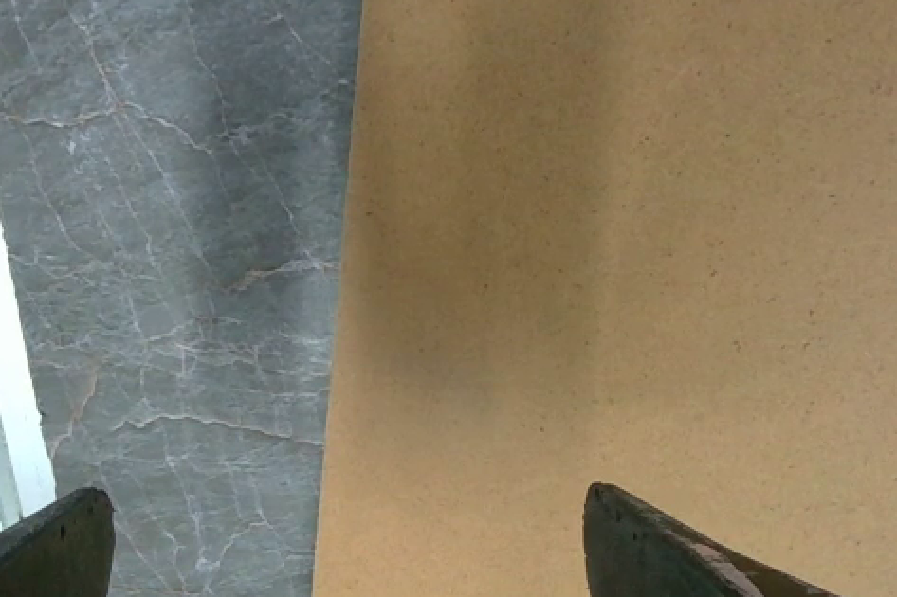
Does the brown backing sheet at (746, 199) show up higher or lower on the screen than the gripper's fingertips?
higher
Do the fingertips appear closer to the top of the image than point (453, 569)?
yes
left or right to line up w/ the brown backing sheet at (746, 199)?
right
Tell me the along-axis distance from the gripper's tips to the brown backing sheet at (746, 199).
0.042 m
